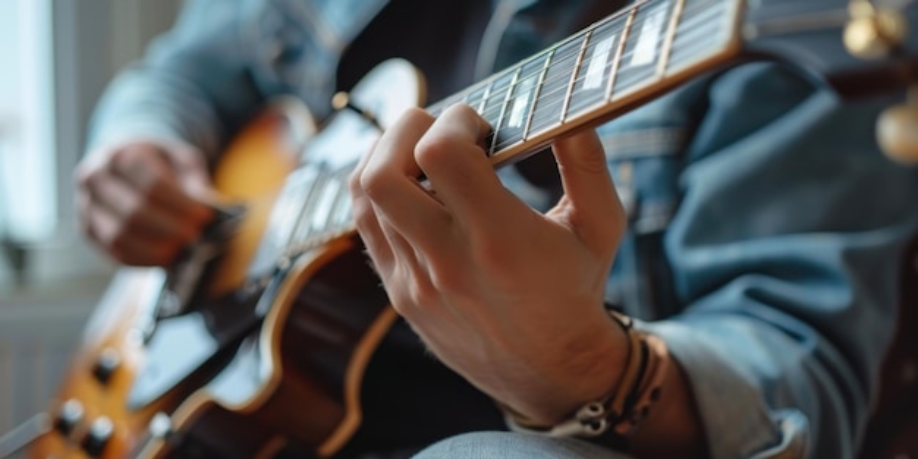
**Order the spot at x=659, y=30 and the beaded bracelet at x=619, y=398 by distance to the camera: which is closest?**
The spot at x=659, y=30.

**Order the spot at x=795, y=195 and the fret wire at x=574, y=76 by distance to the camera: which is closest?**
The fret wire at x=574, y=76.

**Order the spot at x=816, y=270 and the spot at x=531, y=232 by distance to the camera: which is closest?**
The spot at x=531, y=232.

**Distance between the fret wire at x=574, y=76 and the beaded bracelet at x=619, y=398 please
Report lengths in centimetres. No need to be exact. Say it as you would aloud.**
Sixteen centimetres.

